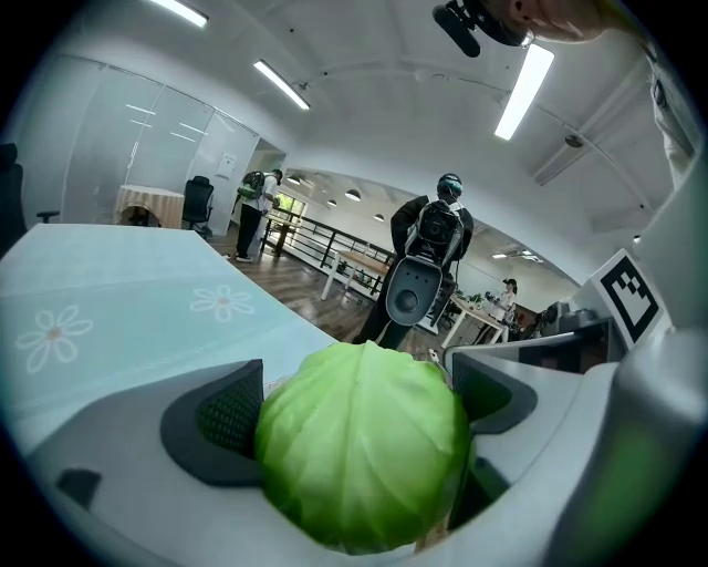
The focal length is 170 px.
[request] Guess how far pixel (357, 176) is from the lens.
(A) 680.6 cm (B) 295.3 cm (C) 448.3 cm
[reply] (B)
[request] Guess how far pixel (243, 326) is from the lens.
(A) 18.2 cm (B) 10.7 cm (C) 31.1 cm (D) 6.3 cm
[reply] (C)
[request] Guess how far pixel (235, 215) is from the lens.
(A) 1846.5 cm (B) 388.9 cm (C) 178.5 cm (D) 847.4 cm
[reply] (B)
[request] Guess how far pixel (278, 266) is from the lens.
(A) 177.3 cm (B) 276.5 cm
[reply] (B)
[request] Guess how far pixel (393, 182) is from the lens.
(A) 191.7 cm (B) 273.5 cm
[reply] (B)
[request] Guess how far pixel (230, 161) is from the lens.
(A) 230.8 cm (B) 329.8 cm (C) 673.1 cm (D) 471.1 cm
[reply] (A)
